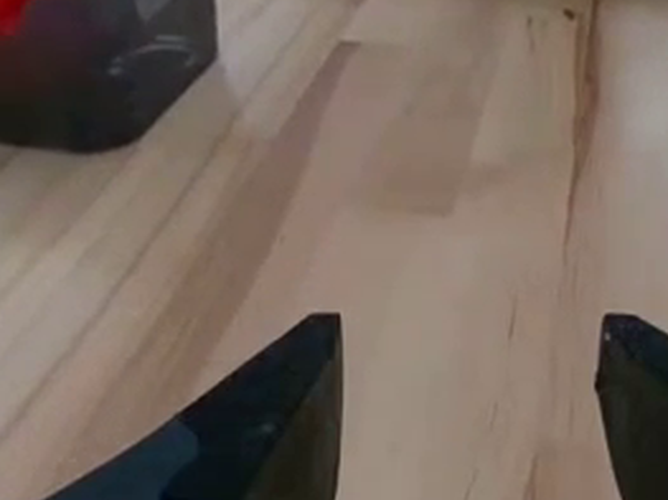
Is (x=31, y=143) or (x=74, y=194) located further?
(x=31, y=143)

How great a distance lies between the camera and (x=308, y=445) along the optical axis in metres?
0.08

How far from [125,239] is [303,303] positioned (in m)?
0.09

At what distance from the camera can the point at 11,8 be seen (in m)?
0.37

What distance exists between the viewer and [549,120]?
0.38m

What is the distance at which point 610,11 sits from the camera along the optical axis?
470mm

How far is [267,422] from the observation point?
75mm

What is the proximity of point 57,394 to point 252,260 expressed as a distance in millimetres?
85

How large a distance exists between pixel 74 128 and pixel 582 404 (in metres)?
0.26

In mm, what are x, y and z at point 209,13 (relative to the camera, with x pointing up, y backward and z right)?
(126, -440, -65)

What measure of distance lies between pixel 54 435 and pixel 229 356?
5.9cm

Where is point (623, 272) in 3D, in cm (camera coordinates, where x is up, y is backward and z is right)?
(-0.9, -29.7, 10.7)

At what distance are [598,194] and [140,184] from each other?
197mm

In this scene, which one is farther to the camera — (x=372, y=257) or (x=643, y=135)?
(x=643, y=135)

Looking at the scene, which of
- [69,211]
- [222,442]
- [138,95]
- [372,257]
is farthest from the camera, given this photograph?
[138,95]

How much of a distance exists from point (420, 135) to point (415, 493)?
192 millimetres

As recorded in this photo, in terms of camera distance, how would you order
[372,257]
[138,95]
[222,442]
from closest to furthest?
[222,442]
[372,257]
[138,95]

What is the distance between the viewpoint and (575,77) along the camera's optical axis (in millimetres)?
411

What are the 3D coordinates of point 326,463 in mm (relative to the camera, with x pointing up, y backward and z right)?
(-24, -92, -1)

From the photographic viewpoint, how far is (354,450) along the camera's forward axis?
0.818 feet

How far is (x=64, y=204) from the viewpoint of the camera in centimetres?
36.1

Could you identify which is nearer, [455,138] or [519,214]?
[519,214]

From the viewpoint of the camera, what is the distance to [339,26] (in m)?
0.48
